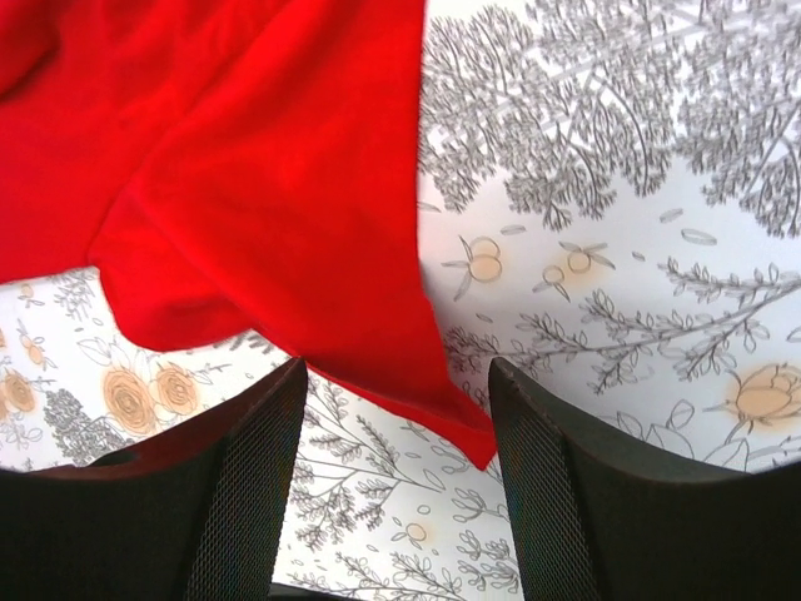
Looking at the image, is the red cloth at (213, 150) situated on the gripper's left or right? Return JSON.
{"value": "left"}
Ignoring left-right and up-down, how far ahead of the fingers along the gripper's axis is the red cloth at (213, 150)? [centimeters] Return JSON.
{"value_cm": 7.4}
